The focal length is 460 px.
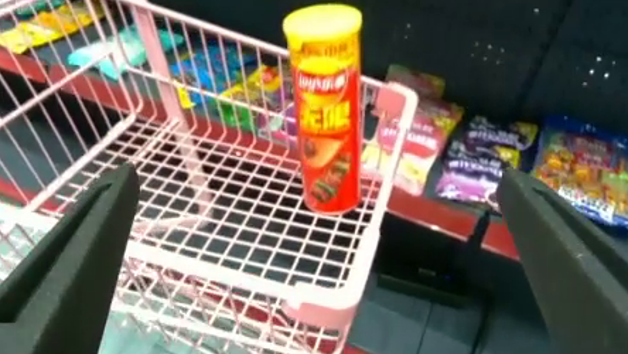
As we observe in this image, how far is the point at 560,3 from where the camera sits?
76.4 centimetres

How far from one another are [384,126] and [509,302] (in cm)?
55.4

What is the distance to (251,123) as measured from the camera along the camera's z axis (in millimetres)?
796

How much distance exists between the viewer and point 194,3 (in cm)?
100.4

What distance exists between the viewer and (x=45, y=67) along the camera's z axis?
0.89 meters

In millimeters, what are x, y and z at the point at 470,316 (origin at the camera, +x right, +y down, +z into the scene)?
(343, 309, 1020)

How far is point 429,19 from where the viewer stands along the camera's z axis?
0.85 meters

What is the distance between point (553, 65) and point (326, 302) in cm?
72.5

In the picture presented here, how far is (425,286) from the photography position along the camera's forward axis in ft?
3.33

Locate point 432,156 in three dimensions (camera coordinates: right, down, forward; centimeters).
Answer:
(18.7, -3.1, 74.8)

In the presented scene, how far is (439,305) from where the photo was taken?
1.03 meters

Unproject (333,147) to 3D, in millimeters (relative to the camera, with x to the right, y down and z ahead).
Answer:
(18, -27, 461)

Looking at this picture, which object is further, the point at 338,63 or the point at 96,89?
the point at 96,89

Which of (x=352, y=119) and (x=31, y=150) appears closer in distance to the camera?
(x=352, y=119)

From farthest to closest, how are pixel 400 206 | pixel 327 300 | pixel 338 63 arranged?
pixel 400 206 > pixel 338 63 > pixel 327 300

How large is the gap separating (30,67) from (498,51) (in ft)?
2.94

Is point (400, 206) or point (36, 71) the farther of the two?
point (36, 71)

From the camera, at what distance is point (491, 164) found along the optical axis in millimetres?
764

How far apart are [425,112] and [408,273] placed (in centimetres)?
38.4

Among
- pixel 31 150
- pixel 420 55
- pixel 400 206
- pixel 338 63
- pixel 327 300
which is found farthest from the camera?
pixel 31 150

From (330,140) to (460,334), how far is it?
71.6 cm

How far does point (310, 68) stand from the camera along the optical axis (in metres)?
0.41

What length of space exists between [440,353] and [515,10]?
663mm
